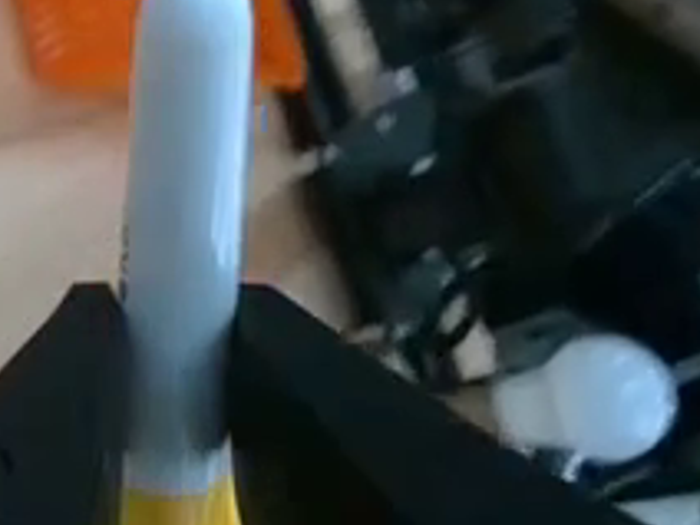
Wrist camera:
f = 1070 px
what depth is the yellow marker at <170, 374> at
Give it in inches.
3.8 inches.

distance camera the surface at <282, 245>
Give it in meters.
0.584 meters.

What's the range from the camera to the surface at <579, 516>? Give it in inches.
2.7 inches.

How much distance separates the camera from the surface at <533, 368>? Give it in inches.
22.7 inches.

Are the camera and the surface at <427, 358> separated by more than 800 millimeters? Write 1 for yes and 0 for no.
0

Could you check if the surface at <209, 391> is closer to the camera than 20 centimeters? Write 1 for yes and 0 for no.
1

